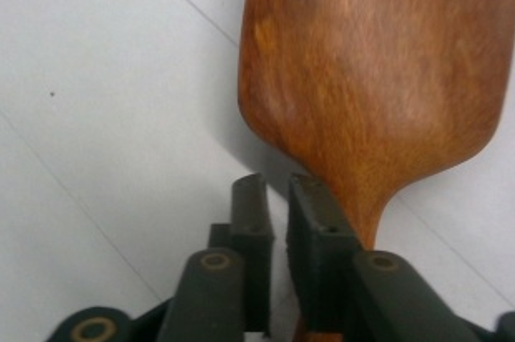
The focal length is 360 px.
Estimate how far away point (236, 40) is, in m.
0.152
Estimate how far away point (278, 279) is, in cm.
13.5
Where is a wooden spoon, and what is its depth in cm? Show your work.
Pixel: (374, 65)
Edge pixels: (245, 118), (497, 118)
Apparent size = 497 - 245 = 252 px
True size ≈ 6.3 cm
Depth = focal length × true size / apparent size = 360 × 6.3 / 252 = 9.0 cm
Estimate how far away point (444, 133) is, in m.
0.087
